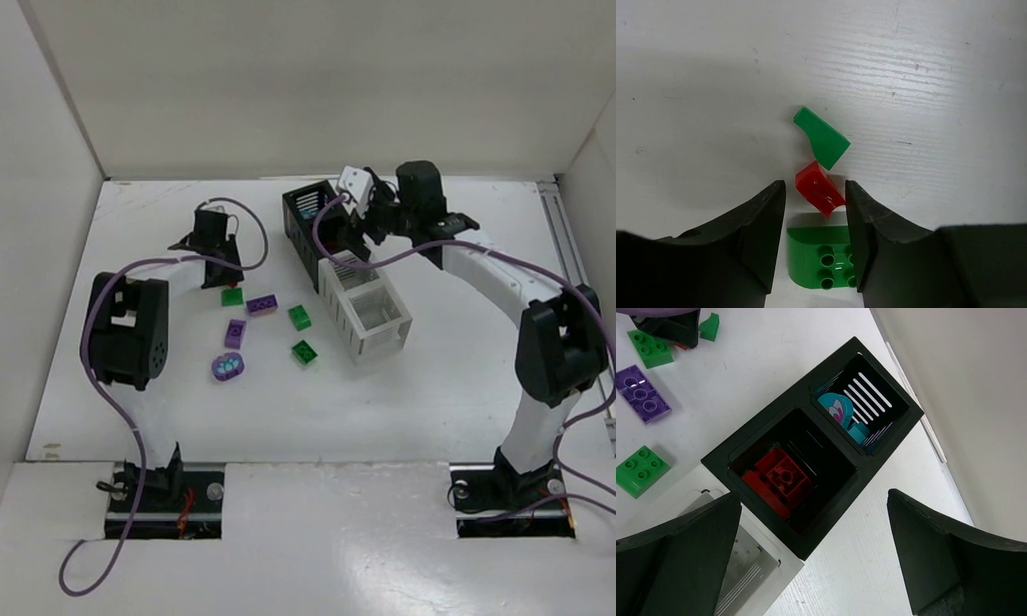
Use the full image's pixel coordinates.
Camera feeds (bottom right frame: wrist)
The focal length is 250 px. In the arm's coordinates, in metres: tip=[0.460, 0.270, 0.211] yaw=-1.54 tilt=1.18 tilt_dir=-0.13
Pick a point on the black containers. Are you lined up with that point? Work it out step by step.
Black containers: pixel (873, 469)
Where the gripper would land if it went straight down: (775, 513)
Error right in the picture ~ 0.071 m
Error up in the picture ~ 0.034 m
Picture right, in the arm's axes = (cos(yaw), sin(yaw)) = (cos(-1.54), sin(-1.54)) = (0.031, -1.000)
Picture up, in the arm's axes = (-sin(yaw), cos(yaw)) = (1.000, 0.031)
Move = error right * picture right + error up * picture up = 0.071 * (0.031, -1.000) + 0.034 * (1.000, 0.031) = (0.036, -0.070) m
New position = tip + move = (0.460, 0.270) + (0.036, -0.070) = (0.496, 0.200) m
Distance to move = sqrt(0.036**2 + (-0.070)**2) = 0.079 m
Lined up (within 0.02 m)? 0.079 >= 0.02, so no
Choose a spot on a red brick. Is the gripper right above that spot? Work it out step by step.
Red brick: pixel (780, 477)
Where the gripper would land if it went straight down: (775, 513)
Error right in the picture ~ 0.002 m
Error up in the picture ~ 0.035 m
Picture right, in the arm's axes = (cos(yaw), sin(yaw)) = (cos(-1.54), sin(-1.54)) = (0.031, -1.000)
Picture up, in the arm's axes = (-sin(yaw), cos(yaw)) = (1.000, 0.031)
Move = error right * picture right + error up * picture up = 0.002 * (0.031, -1.000) + 0.035 * (1.000, 0.031) = (0.035, -0.001) m
New position = tip + move = (0.460, 0.270) + (0.035, -0.001) = (0.495, 0.269) m
Distance to move = sqrt(0.035**2 + (-0.001)**2) = 0.035 m
Lined up (within 0.02 m)? 0.035 >= 0.02, so no
